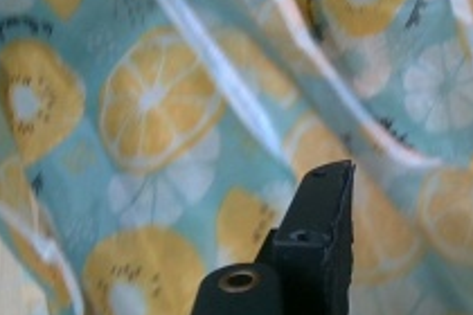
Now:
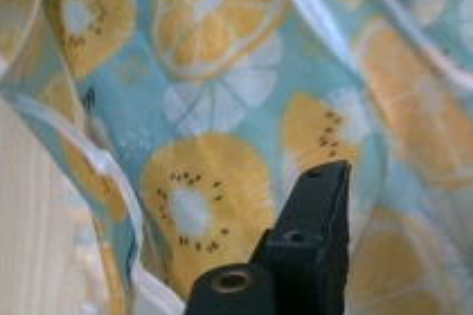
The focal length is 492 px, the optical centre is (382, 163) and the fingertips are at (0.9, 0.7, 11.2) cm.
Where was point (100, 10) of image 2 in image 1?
[49, 96]
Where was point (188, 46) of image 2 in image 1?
[132, 138]
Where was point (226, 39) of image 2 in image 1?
[168, 133]
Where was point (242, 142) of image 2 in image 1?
[181, 236]
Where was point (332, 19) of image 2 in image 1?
[266, 117]
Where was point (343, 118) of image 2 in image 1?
[276, 211]
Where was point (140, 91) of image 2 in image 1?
[86, 180]
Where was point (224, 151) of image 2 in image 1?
[163, 245]
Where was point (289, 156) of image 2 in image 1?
[224, 251]
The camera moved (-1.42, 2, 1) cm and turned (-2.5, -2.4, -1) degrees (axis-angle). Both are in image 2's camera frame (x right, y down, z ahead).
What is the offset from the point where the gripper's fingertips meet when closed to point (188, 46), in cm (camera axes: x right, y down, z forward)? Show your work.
In image 1: (132, 138)
Lens distortion: small
Without the rotation = (132, 138) rotated by (2.5, 2.4, 1) degrees = (157, 113)
Disparity in y = 113 - 46 = 67 px
Pixels from centre = 113 - 163 = -50 px
Depth = (focal length * move down - pixels from centre * move ahead) / disparity = (492 * 2 - (-50) * 1) / 67 = (984 - (-50)) / 67 = 1034 / 67 = 15.4 cm
Right of the camera = (x - centre x) * depth / focal length = (188 - 382) * 15.4 / 492 = -6.1 cm
Down from the camera = (y - centre y) * depth / focal length = (46 - 163) * 15.4 / 492 = -3.7 cm
From the fingertips = (right, down, depth) - fingertips = (-6.1, -3.7, 15.4) - (0.9, 0.7, 11.2) = (-7.0, -4.4, 4.2) cm
Between the fingers? no
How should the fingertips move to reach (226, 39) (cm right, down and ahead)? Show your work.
In image 1: (168, 133)
Lens distortion: small
Without the rotation = (168, 133) rotated by (2.5, 2.4, 1) degrees = (192, 109)
Disparity in y = 109 - 39 = 70 px
Pixels from centre = 109 - 163 = -54 px
Depth = (focal length * move down - pixels from centre * move ahead) / disparity = (492 * 2 - (-54) * 1) / 70 = (984 - (-54)) / 70 = 1038 / 70 = 14.8 cm
Right of the camera = (x - centre x) * depth / focal length = (226 - 382) * 14.8 / 492 = -4.7 cm
Down from the camera = (y - centre y) * depth / focal length = (39 - 163) * 14.8 / 492 = -3.7 cm
From the fingertips = (right, down, depth) - fingertips = (-4.7, -3.7, 14.8) - (0.9, 0.7, 11.2) = (-5.6, -4.4, 3.6) cm
Between the fingers? no
